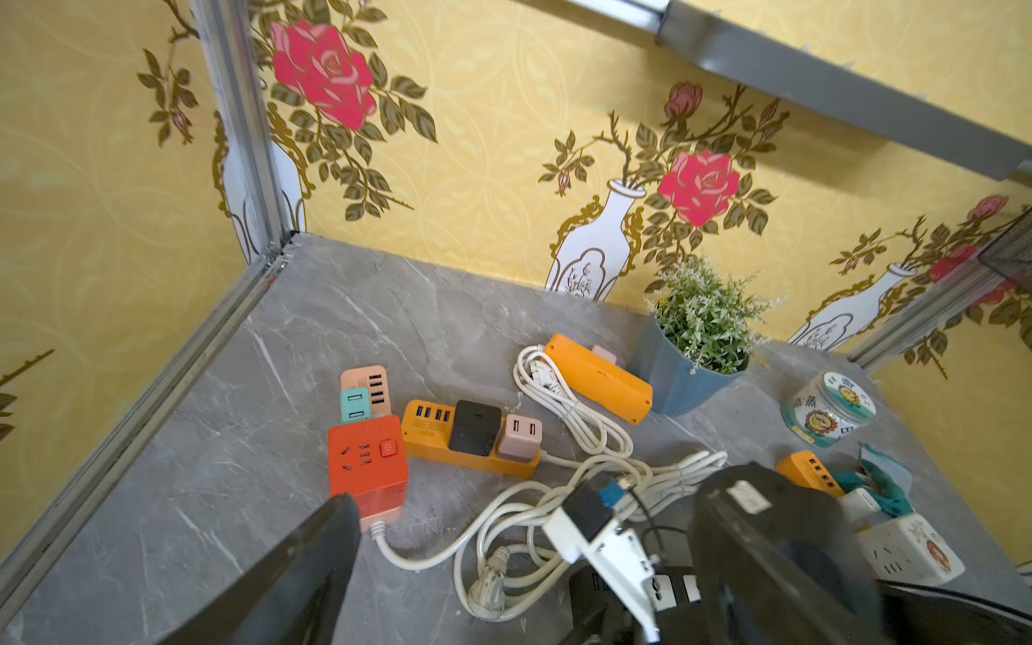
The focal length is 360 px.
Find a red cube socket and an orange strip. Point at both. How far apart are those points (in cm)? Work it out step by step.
Red cube socket: at (366, 466), depth ≈ 29.8 cm
Orange strip: at (428, 438), depth ≈ 39.2 cm
Gap across the image ≈ 2.9 cm
Depth gap = 39.2 − 29.8 = 9.4 cm
Total distance = √(gap across the image² + depth gap²) = √(2.9² + 9.4²) = 9.8 cm
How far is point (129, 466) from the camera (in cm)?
33.1
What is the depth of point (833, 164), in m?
0.541
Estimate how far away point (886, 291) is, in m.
0.697
